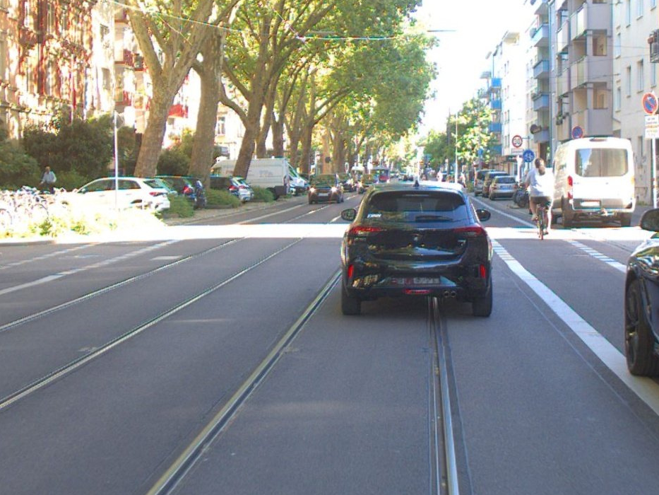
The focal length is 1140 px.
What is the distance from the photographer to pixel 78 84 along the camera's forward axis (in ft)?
234

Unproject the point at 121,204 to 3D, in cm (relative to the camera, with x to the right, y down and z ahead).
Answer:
(-619, -123, 3443)

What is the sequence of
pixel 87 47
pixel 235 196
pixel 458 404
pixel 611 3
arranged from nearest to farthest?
1. pixel 458 404
2. pixel 235 196
3. pixel 611 3
4. pixel 87 47

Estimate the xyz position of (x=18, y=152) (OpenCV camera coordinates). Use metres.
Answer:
(-13.81, -4.04, 51.19)

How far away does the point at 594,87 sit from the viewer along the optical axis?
222ft

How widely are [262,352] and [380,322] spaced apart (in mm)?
2287

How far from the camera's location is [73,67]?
6189 cm

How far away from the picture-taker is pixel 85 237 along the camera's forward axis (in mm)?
29756

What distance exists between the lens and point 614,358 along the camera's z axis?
9.93 meters

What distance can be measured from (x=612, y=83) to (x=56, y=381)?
57037 millimetres

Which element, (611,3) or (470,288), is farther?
(611,3)

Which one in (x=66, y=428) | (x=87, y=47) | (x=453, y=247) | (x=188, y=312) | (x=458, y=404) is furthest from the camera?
(x=87, y=47)

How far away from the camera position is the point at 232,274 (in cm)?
1810

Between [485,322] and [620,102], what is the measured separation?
5178 centimetres

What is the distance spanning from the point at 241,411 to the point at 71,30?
64747 millimetres

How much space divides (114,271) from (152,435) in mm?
12220

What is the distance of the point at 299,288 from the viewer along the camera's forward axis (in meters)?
15.6

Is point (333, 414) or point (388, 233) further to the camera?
point (388, 233)

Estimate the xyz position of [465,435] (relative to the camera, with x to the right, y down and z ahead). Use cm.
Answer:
(81, 107, 686)

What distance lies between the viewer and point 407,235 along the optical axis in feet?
39.2

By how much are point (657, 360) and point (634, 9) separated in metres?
48.7

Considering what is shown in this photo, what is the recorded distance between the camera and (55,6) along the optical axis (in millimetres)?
66262

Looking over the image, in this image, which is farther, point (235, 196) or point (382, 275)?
point (235, 196)
